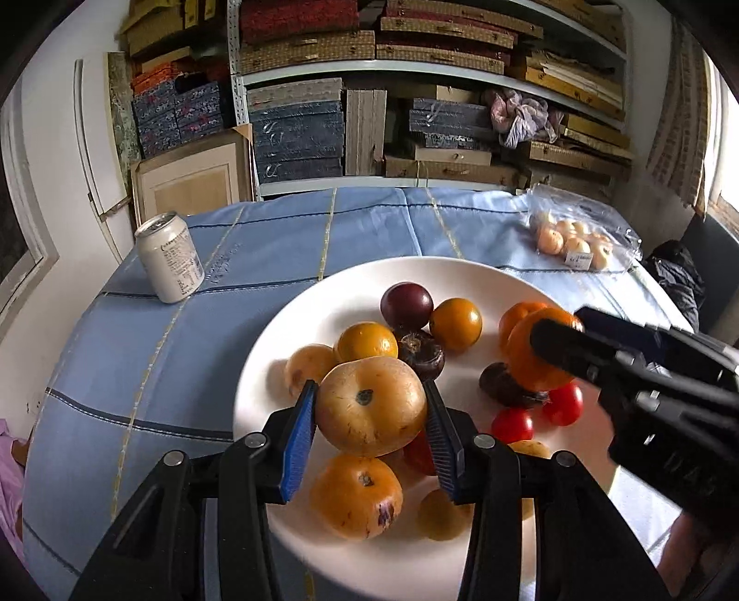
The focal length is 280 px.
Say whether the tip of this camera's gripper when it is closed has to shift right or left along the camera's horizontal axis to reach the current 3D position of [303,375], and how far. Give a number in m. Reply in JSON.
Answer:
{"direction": "left", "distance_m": 0.040}

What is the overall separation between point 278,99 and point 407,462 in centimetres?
126.0

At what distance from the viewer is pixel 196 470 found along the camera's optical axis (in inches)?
2.53

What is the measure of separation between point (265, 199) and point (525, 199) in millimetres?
1094

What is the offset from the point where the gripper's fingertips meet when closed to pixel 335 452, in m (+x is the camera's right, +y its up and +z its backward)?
(-0.021, -0.048, -0.026)

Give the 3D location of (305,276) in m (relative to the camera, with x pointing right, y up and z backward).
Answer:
(-0.068, 0.040, -0.291)

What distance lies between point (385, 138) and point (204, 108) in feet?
2.79

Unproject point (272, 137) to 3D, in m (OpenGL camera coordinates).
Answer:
(-0.414, 0.740, -0.973)

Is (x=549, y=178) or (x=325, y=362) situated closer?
(x=325, y=362)

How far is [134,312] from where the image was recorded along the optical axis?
0.25 meters

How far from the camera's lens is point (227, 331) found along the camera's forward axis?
23.5 cm

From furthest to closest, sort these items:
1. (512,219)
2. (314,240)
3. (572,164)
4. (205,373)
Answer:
1. (572,164)
2. (512,219)
3. (314,240)
4. (205,373)

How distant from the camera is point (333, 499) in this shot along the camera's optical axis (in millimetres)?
103

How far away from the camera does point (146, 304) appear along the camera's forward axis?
0.26 meters

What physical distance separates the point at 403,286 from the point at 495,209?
12.37 inches

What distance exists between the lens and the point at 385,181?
1.13 metres

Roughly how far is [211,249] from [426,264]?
0.29m

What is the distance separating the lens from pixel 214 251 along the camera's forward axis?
1.107 feet

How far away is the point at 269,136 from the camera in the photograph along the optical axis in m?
0.96

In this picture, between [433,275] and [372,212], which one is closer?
[433,275]

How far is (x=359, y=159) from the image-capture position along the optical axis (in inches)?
42.89

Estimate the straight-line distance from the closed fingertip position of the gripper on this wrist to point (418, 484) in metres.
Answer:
0.07

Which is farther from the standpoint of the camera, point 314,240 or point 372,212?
point 372,212

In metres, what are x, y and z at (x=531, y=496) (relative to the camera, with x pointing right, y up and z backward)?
(0.048, -0.055, -0.063)

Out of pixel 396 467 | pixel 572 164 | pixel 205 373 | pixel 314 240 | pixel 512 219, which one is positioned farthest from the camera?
pixel 572 164

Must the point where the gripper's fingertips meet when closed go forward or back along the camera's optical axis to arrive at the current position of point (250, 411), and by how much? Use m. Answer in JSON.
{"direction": "forward", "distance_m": 0.019}

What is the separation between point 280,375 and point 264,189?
3.912 ft
